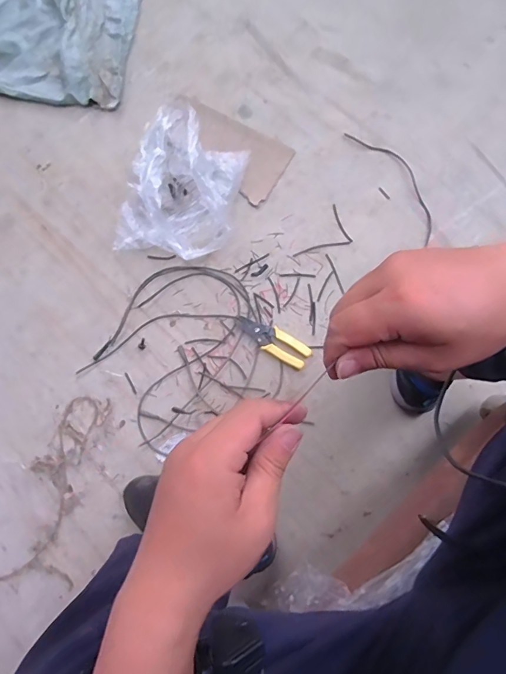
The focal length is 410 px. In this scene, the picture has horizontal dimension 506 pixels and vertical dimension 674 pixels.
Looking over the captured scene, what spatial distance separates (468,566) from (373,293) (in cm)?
29.6

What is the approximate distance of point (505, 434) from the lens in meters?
0.404

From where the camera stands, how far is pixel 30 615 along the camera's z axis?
2.391ft

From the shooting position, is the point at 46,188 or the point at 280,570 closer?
the point at 280,570

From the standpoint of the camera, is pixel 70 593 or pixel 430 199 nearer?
pixel 70 593

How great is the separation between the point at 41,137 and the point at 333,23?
739mm

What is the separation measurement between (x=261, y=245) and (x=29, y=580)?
30.36 inches

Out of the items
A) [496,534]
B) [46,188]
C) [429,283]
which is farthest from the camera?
[46,188]

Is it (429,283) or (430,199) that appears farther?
(430,199)

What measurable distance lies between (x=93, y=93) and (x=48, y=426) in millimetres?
723

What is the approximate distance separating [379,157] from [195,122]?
40.9 centimetres

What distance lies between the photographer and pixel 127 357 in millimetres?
812

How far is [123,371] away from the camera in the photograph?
805 mm

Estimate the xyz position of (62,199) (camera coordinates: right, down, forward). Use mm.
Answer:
(-413, -298, 881)

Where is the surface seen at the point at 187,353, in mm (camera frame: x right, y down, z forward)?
(-131, 32, 812)

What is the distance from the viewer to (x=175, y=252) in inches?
32.38

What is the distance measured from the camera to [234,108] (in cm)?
92.1

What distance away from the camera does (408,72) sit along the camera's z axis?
972mm

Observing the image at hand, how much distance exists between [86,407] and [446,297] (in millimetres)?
731

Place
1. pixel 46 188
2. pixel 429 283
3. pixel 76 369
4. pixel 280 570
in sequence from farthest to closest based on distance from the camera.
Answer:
pixel 46 188 → pixel 76 369 → pixel 280 570 → pixel 429 283

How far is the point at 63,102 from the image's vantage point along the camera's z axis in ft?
2.999

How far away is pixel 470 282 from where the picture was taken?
215 mm

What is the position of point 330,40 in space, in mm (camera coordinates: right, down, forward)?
(185, -702, 965)
